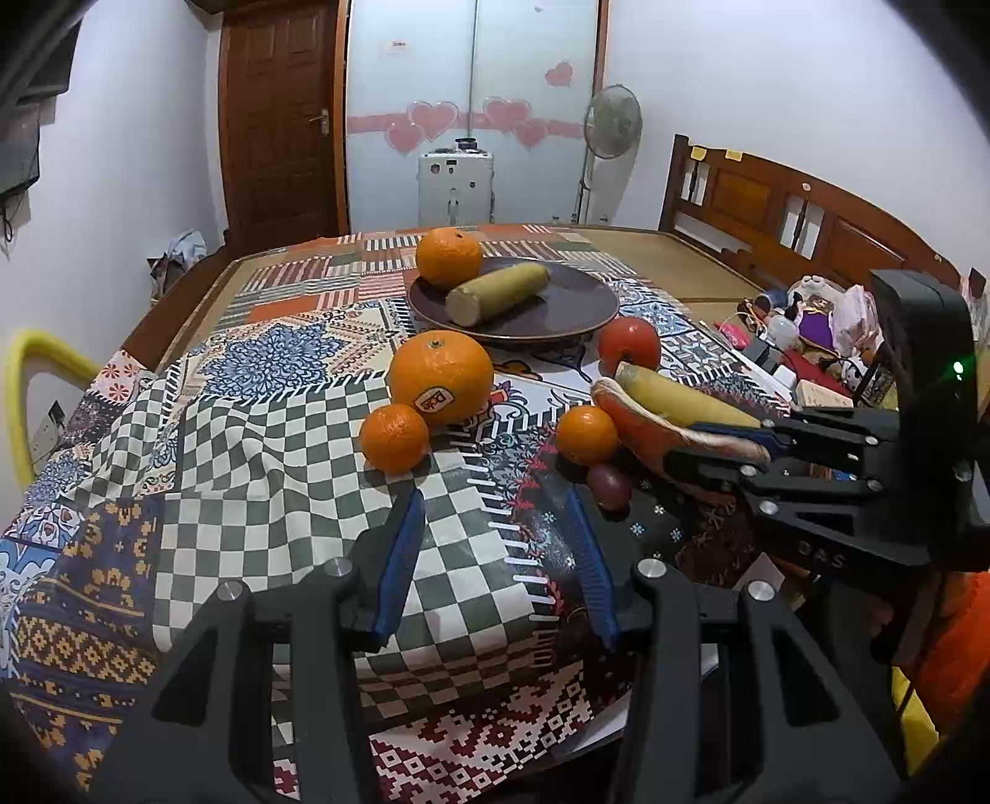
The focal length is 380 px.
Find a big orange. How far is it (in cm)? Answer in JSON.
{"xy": [441, 372], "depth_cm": 20.3}
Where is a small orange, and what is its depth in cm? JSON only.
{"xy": [393, 436], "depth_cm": 18.5}
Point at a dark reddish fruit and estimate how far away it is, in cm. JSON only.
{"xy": [610, 487], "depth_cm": 17.8}
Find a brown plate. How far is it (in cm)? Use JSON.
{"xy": [575, 302], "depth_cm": 35.8}
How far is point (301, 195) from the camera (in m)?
2.11
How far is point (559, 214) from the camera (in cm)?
221.0
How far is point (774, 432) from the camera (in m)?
0.16
